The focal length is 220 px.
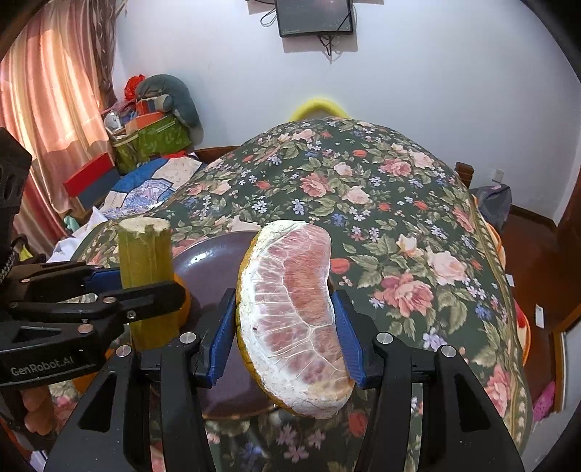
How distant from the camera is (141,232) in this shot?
0.345 feet

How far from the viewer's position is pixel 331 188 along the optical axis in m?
0.339

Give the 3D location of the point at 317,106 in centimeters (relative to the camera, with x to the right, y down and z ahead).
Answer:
(19.6, -77.6, 111.9)

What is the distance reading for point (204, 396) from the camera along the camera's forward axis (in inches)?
5.24

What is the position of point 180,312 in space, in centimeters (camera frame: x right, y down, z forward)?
(-8.6, 6.0, 16.7)

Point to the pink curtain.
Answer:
[47, 108]

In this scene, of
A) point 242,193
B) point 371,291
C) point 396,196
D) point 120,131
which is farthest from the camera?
point 120,131

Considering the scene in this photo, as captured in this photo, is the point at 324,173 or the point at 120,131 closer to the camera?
the point at 324,173

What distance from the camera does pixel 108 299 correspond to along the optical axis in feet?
0.265

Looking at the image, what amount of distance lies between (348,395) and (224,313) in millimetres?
69

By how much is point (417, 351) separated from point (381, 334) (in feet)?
0.056

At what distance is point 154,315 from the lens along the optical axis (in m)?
0.101

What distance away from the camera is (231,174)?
1.465ft

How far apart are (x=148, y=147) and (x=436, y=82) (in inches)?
70.60

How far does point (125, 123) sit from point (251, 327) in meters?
1.844

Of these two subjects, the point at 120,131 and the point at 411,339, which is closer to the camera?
the point at 411,339

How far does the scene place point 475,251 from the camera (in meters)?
0.231

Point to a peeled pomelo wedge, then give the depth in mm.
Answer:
[290, 312], 99 mm

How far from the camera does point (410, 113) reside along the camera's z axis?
0.967 metres
